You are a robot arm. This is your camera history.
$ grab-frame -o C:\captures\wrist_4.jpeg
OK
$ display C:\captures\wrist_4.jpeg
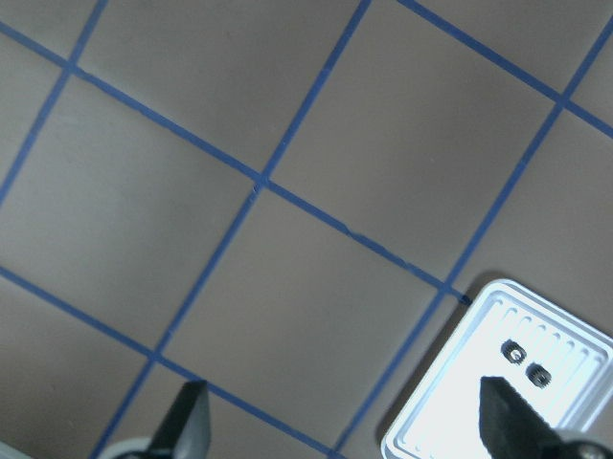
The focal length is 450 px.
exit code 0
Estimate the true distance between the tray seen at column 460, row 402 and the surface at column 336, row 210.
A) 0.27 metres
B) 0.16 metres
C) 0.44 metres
A
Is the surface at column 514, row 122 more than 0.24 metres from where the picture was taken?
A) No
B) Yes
B
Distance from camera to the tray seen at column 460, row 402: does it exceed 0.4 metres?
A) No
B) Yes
B
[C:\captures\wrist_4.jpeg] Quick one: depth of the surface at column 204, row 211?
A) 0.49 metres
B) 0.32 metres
A
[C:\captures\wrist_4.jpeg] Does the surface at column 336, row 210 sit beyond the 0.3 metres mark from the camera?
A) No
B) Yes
B
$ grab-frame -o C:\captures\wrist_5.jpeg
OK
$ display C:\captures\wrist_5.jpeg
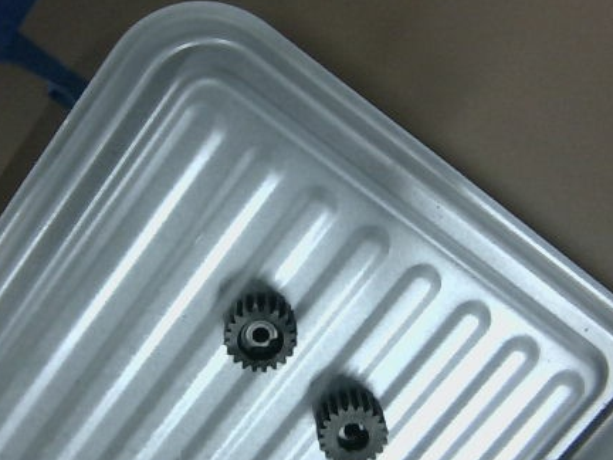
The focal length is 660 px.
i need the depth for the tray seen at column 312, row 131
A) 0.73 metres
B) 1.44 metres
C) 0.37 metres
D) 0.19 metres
D
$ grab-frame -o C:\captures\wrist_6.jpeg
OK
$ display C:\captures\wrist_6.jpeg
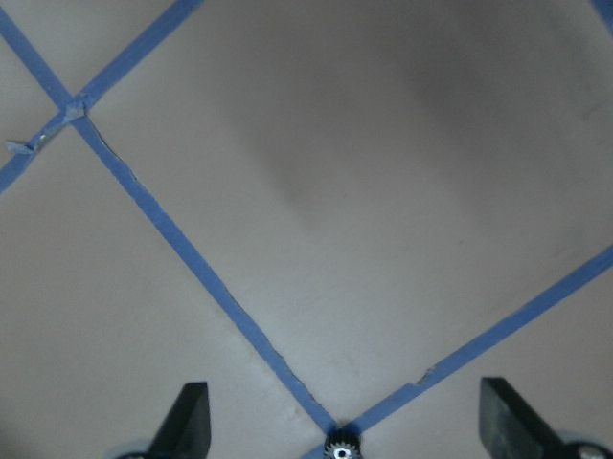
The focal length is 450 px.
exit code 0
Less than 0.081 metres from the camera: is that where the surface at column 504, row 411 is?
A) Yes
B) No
B
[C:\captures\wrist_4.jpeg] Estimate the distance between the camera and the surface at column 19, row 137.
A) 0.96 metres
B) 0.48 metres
B
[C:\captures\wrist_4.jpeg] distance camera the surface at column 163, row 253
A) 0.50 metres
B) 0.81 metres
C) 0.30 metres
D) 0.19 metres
A
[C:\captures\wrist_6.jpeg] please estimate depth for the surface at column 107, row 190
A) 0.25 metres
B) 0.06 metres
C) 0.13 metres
A
